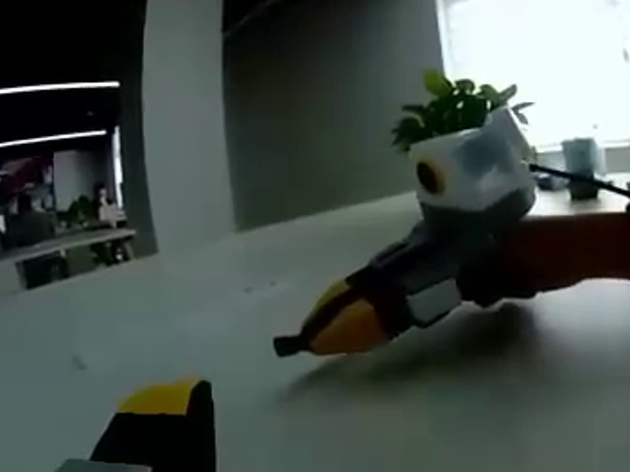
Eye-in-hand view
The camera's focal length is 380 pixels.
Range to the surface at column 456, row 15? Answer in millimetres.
I'd say 2139 mm.

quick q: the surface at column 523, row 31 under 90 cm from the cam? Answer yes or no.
No.

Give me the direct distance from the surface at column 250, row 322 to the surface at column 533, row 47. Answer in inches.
The distance is about 92.2 in.

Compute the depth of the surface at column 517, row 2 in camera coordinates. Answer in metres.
Estimated at 1.821 m.

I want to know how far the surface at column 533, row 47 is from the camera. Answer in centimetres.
The camera is 183.3 cm from the surface at column 533, row 47.

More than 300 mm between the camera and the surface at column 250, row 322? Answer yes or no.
Yes.

